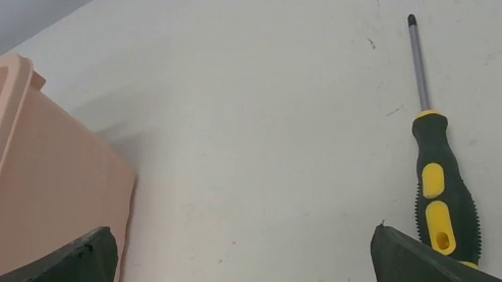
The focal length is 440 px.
What distance separates the screwdriver @ [442, 201] from the camera? Somewhere near 22.7 cm.
Q: lateral offset of the bin @ [1, 168] from the end effector's fingertips. That's 15.0 cm to the left.
Is the screwdriver @ [442, 201] left or right of the gripper, and by how much? Roughly 10.1 cm to the right for the screwdriver @ [442, 201].
